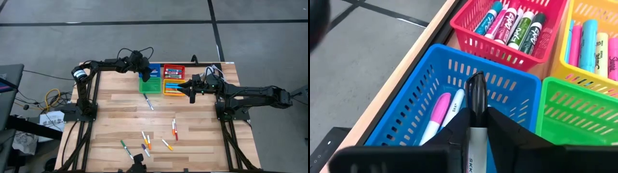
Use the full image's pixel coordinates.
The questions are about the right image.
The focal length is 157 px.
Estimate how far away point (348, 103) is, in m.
1.041
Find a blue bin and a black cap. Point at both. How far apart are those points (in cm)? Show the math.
Blue bin: pixel (421, 91), depth ~ 15.5 cm
Black cap: pixel (476, 93), depth ~ 10.2 cm
Difference in the image plane ~ 5.0 cm
Depth difference = 15.5 - 10.2 = 5.3 cm
Straight-line distance = sqrt(difference in the image plane**2 + depth difference**2) = sqrt(5.0**2 + 5.3**2) = 7.3 cm
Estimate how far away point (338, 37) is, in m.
1.325
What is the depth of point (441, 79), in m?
0.186
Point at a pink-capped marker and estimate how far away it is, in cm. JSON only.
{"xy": [436, 115], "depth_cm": 16.7}
